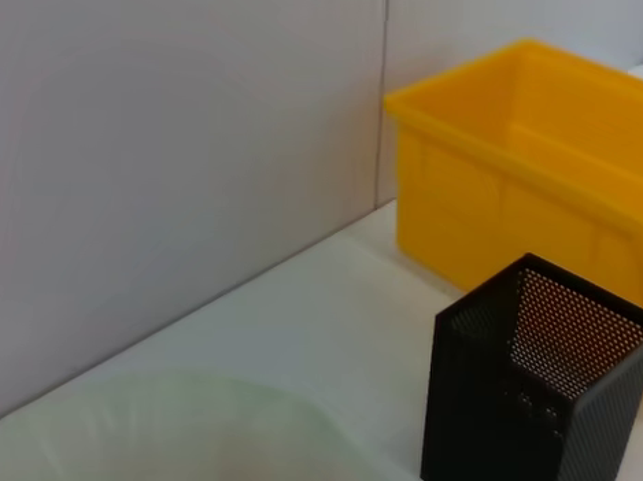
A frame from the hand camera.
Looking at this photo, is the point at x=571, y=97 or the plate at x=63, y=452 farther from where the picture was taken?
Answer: point at x=571, y=97
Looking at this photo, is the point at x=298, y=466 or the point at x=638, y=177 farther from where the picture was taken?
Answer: point at x=638, y=177
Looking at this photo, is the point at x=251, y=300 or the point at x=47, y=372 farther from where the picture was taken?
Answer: point at x=251, y=300
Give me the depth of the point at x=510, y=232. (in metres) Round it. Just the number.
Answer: 0.50
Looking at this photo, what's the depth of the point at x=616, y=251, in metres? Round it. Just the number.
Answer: 0.44
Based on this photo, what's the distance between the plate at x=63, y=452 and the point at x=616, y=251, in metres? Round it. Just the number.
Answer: 0.30
